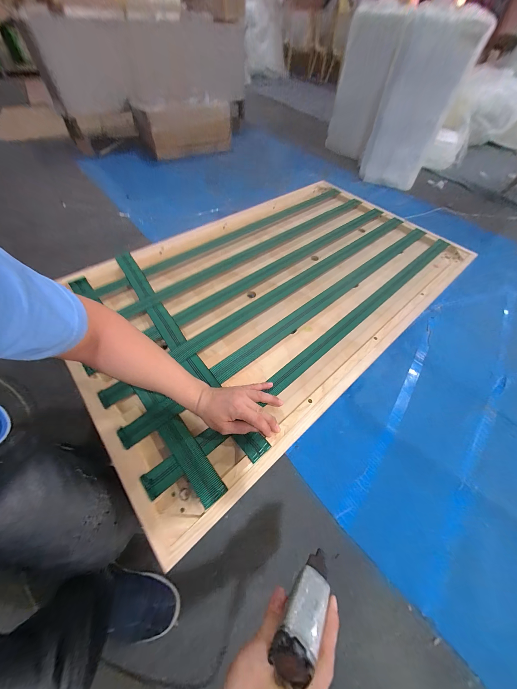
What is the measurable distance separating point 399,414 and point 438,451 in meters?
0.167

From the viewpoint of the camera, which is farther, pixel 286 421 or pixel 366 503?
pixel 366 503

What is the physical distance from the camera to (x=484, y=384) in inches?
36.82

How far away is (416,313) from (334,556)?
2.389 feet

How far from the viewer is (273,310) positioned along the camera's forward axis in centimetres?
63.2

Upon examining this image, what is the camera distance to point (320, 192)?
1043 mm

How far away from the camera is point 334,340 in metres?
0.573

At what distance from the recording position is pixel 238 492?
14.89 inches

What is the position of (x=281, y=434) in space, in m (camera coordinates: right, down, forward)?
(0.044, 0.177, 0.430)

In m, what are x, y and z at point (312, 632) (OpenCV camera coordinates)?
(0.059, 0.309, 0.235)

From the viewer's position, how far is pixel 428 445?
814mm

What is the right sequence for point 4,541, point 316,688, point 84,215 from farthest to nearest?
point 84,215, point 4,541, point 316,688

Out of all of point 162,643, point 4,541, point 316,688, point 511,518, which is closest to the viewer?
point 316,688

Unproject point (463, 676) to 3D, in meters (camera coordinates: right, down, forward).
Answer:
(0.470, 0.762, 0.502)

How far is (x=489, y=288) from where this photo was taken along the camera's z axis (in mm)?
1297

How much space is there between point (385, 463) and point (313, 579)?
1.986 feet

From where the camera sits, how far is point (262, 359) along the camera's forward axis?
545 millimetres

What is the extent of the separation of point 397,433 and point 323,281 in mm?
639

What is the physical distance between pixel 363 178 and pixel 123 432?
249.9 centimetres

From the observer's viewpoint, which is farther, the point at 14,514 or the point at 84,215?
the point at 84,215

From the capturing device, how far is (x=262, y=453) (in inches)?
16.03

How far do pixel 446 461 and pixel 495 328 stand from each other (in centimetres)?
82.8

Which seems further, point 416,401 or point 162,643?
point 416,401
